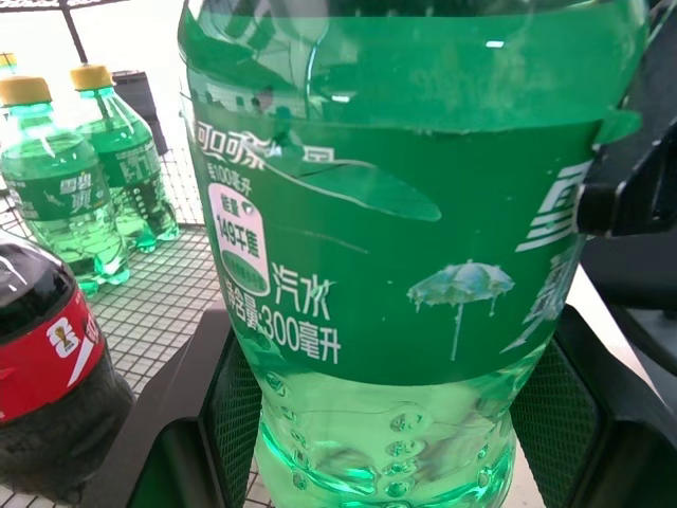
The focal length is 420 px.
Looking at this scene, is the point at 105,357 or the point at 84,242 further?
the point at 84,242

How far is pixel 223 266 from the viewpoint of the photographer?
60 millimetres

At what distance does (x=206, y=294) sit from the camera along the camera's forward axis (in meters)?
0.341

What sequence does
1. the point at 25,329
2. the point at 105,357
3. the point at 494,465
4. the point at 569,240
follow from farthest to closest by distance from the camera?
the point at 105,357, the point at 25,329, the point at 494,465, the point at 569,240

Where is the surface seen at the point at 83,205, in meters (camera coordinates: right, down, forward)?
(-0.184, -0.037, 0.299)

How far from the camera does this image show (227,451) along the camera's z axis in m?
0.066

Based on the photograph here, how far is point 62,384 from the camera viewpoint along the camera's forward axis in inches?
6.58

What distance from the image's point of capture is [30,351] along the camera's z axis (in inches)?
6.07

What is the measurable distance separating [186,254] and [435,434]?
372 millimetres

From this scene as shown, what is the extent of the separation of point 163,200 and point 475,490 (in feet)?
1.229

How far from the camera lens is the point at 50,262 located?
0.171 meters

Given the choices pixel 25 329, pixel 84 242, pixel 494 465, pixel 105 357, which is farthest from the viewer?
pixel 84 242

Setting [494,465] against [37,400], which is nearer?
[494,465]

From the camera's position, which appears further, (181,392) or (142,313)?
(142,313)

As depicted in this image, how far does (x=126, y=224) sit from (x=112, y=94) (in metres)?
0.109

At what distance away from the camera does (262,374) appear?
0.219 ft

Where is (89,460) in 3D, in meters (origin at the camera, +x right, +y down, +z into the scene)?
(-0.113, 0.093, 0.189)

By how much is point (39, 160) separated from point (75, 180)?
24 mm

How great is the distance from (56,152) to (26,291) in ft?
0.552

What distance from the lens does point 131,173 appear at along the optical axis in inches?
13.79

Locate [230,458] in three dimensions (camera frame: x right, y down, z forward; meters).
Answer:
(-0.017, 0.032, 0.067)

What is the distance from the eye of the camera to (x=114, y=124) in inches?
13.27

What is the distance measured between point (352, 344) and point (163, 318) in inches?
11.71
